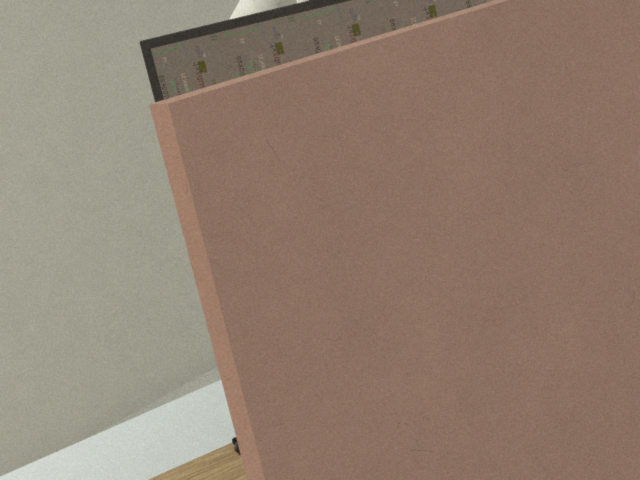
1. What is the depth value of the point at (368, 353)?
About 0.72 metres
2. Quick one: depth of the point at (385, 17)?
About 1.27 metres
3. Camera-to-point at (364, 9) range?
About 1.27 metres
